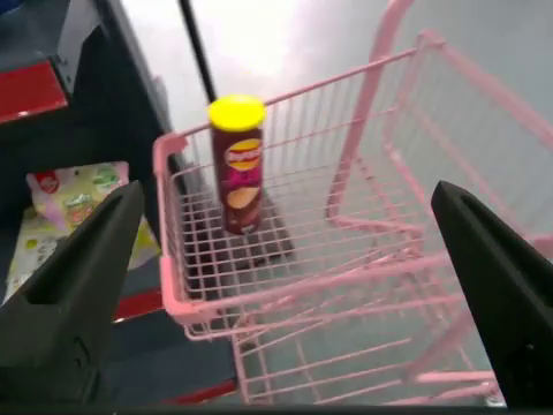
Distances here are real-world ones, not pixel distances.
Operator: Length of the straight line joining the point at (485, 19) and the point at (63, 278)?
Robot: 101.4 inches.
Operator: Which one's further back, the point at (13, 347) or the point at (259, 32)?
Robot: The point at (259, 32).
Operator: Find the depth of the point at (111, 247).
Robot: 3.8 inches.
Operator: distance from camera to the point at (485, 19)?
Robot: 83.7 inches.
Operator: What distance separates the point at (63, 278) from the camera?
Robot: 3.3 inches.
Operator: What distance separates the point at (248, 131) from the point at (259, 32)?
Robot: 77.5 inches.
